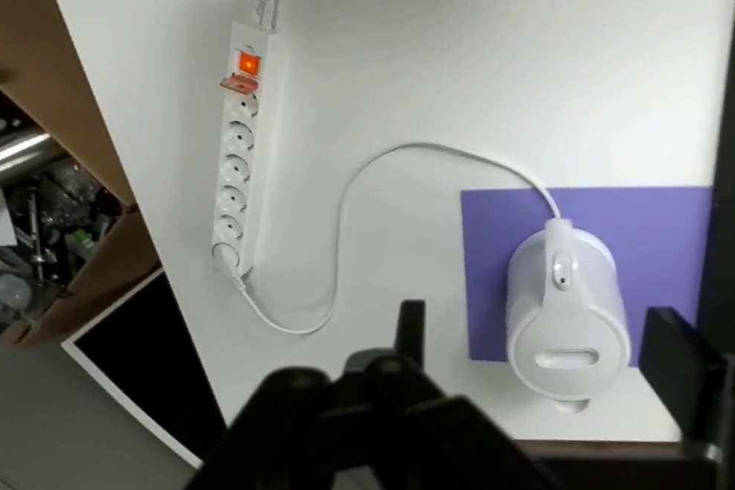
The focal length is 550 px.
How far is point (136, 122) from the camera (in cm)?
71.6
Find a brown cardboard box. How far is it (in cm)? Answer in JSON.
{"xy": [80, 111], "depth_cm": 109.0}
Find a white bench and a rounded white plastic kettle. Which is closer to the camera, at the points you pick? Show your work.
White bench: at (404, 74), depth ~ 63.0 cm
Rounded white plastic kettle: at (567, 342), depth ~ 57.0 cm
Depths: 57.0 < 63.0
Closer to the camera: rounded white plastic kettle
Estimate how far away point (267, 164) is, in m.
0.702
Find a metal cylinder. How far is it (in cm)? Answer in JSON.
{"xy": [13, 159], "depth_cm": 104.3}
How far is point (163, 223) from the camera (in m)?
0.779
